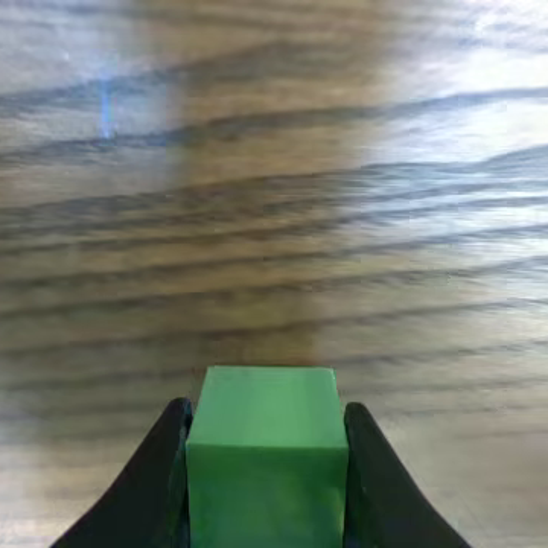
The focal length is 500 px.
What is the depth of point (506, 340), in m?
0.116
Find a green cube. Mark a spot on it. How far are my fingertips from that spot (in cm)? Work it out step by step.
Where the fingertips would meet: at (262, 432), depth ~ 9.9 cm
Green cube: at (268, 442), depth ~ 7.8 cm
Ahead = object depth - fingertip depth = 7.8 - 9.9 = -2.1 cm
Right of the fingertips ~ 0.1 cm
Down from the fingertips ~ -0.5 cm
Distance = sqrt(ahead**2 + right**2 + down**2) = sqrt((-2.1)**2 + 0.1**2 + (-0.5)**2) = 2.2 cm
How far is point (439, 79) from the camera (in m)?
0.098
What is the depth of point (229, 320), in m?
0.110
